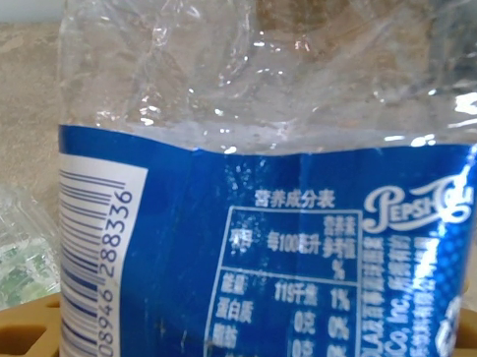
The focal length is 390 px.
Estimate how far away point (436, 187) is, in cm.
4.6
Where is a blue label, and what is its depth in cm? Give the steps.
Location: (225, 274)
Edge pixels: (62, 259), (463, 279)
Apparent size = √((463 − 62)² + (279 − 259)²) = 401 px
Physical size ≈ 5.3 cm
Depth = focal length × physical size ÷ apparent size = 390 × 5.3 ÷ 401 = 5.2 cm
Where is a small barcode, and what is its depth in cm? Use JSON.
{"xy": [100, 191], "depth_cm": 5.5}
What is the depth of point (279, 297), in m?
0.048
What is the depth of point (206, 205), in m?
0.053
